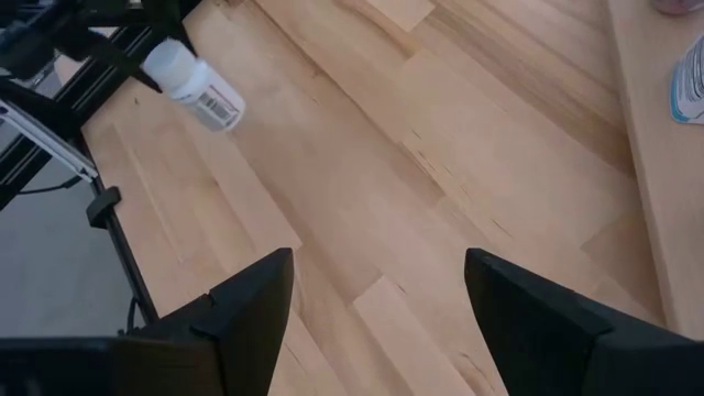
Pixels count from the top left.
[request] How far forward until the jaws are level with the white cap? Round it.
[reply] about 25 centimeters
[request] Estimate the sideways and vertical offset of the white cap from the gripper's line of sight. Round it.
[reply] 17 centimeters left, 6 centimeters up
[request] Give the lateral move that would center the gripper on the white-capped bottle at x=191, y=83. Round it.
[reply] 16 centimeters left
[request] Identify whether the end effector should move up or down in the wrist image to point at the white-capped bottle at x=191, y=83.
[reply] up
